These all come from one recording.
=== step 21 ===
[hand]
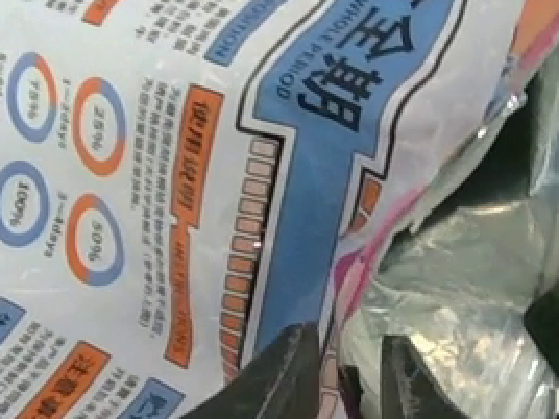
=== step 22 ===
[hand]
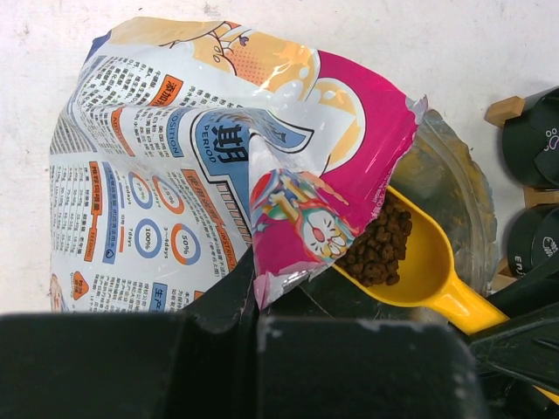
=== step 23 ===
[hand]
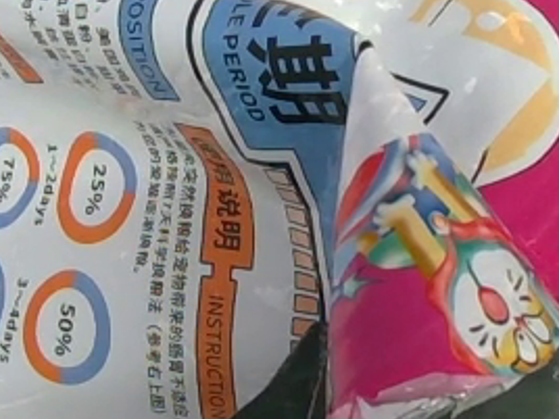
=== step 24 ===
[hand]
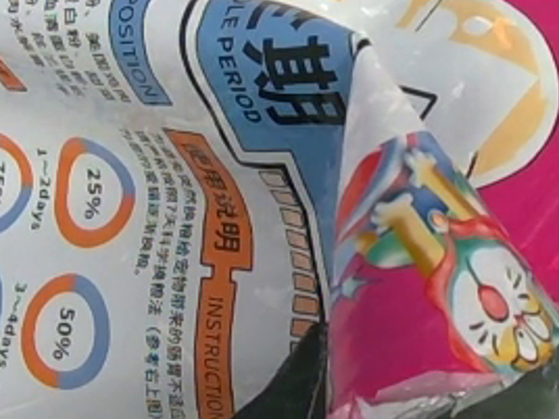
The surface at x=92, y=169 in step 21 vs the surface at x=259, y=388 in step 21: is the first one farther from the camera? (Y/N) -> Y.
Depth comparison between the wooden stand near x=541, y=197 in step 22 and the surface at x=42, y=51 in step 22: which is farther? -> The wooden stand near x=541, y=197 in step 22 is more distant.
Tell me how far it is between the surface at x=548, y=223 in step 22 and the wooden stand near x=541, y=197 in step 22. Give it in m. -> I'd say 0.034 m.
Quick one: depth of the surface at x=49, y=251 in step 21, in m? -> Looks like 0.224 m.
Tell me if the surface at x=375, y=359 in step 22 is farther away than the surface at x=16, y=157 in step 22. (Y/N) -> N.
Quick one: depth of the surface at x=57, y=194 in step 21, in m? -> I'd estimate 0.223 m.
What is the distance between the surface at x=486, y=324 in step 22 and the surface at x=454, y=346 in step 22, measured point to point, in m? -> The distance is about 0.199 m.
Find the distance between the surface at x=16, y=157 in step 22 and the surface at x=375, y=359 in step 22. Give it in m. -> Somewhere around 0.442 m.
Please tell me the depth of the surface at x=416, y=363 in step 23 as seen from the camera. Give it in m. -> Roughly 0.094 m from the viewpoint.
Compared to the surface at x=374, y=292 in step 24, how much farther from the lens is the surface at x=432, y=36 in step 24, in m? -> By about 0.046 m.
